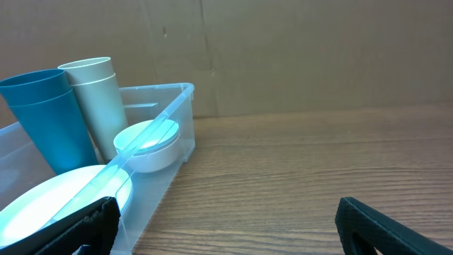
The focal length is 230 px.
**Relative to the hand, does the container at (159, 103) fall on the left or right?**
left

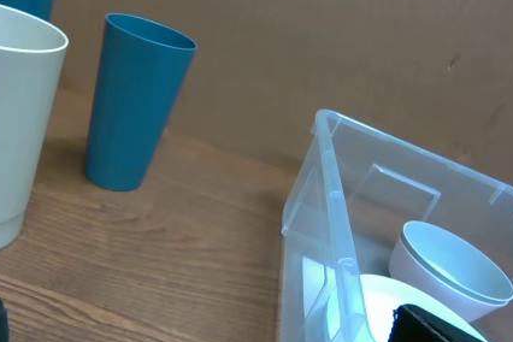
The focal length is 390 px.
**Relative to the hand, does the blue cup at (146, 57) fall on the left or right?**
left

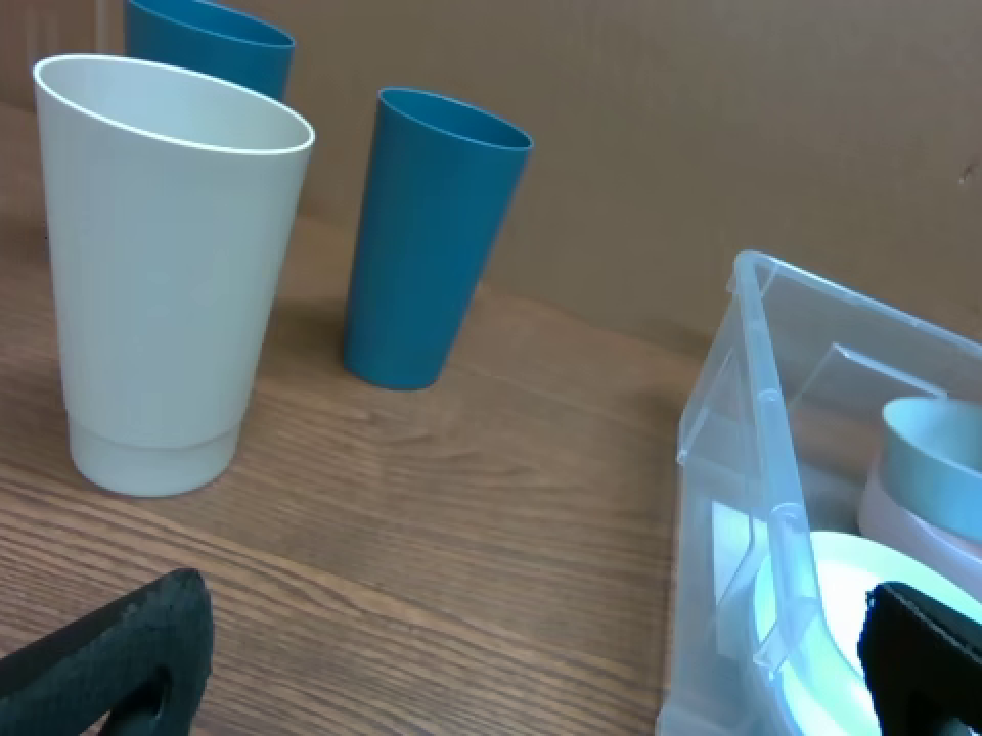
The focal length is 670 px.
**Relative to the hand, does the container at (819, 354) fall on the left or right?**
right

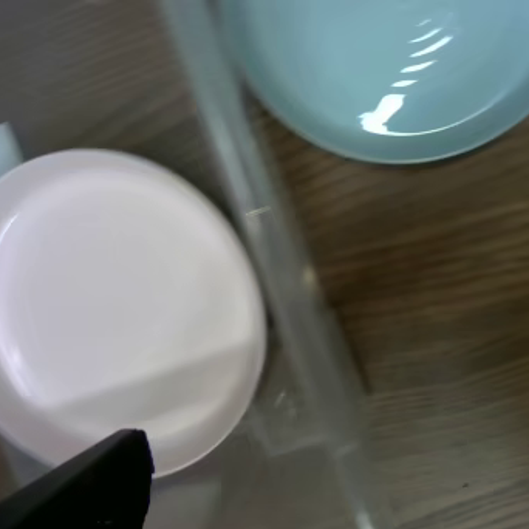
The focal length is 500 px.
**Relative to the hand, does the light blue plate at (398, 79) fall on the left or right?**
right

